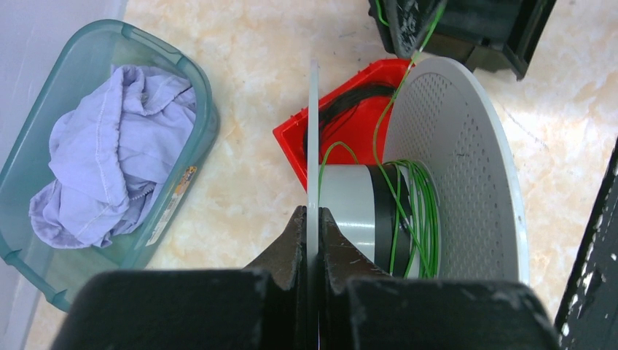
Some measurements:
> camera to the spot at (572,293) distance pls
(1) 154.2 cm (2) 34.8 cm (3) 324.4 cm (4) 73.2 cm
2
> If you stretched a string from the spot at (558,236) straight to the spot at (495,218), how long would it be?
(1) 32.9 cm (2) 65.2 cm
1
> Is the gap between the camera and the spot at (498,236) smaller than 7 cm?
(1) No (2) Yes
1
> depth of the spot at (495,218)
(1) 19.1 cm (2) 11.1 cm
2
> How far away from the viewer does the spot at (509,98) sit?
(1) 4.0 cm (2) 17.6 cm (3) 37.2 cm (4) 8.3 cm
3
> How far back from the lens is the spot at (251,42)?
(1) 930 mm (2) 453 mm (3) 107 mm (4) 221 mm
2
